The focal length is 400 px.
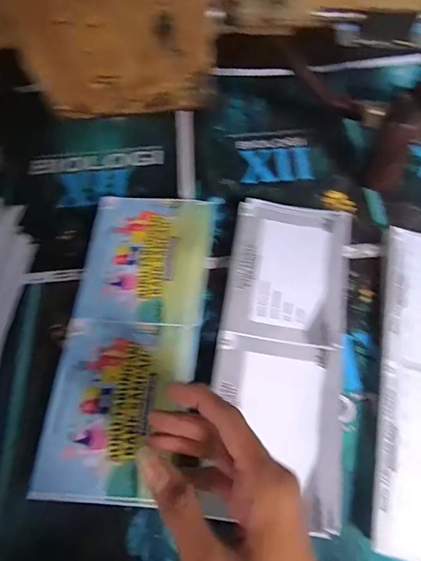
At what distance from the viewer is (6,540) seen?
13.32 inches

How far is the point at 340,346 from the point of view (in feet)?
1.243

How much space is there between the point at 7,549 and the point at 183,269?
11.25 inches

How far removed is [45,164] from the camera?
21.10 inches

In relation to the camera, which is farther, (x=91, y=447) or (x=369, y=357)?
(x=369, y=357)

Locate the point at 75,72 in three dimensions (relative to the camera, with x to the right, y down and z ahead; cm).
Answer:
(-9.0, -13.9, 27.7)

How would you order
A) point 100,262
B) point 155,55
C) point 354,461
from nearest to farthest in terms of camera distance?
point 155,55
point 354,461
point 100,262

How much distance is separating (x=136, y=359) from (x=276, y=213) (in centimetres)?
21.7

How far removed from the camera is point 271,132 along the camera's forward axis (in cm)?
54.6

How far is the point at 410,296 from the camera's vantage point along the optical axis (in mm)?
396

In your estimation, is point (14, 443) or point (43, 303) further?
point (43, 303)

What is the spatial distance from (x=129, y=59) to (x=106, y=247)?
21.0 centimetres

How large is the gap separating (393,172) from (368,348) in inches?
7.98

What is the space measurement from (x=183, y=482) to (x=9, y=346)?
271mm

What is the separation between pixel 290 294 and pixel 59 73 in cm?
26.9

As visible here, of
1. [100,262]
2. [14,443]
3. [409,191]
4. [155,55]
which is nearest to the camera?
[155,55]

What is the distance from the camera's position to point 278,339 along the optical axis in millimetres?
384

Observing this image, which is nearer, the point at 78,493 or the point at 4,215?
the point at 78,493

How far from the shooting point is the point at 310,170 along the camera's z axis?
50.0 centimetres

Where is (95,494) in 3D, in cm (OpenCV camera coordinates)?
(-9.3, 17.4, 33.1)

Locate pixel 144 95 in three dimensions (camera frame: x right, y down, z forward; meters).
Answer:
(-0.047, -0.133, 0.296)

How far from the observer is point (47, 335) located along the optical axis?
0.430 metres

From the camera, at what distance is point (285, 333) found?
38.6cm
